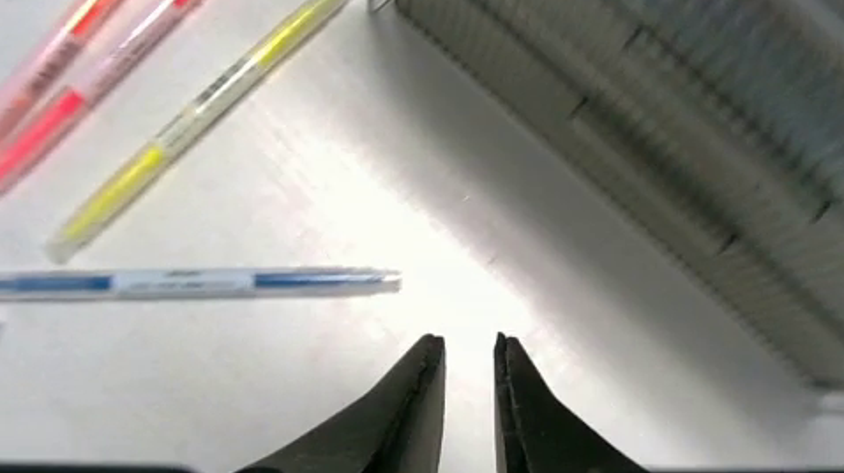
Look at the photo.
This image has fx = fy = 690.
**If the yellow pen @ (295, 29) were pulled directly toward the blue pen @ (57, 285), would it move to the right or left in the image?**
left

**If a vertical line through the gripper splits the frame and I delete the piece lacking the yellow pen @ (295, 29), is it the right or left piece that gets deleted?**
right

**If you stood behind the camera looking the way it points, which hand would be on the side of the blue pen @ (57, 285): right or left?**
left

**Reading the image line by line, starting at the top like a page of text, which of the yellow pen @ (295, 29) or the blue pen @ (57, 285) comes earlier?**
the yellow pen

